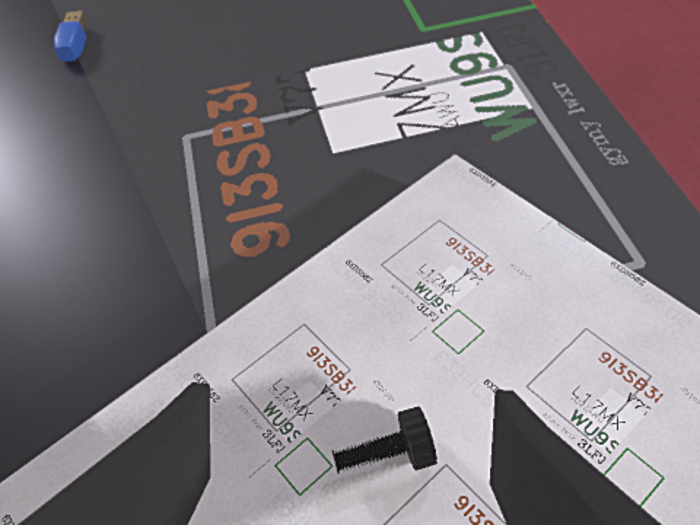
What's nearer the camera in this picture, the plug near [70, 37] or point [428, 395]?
point [428, 395]
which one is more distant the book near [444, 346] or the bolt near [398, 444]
book
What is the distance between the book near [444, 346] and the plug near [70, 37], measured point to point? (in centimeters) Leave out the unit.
25.1
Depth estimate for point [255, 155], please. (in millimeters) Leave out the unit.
267
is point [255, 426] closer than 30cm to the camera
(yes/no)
yes
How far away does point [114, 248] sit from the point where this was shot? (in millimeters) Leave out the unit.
241
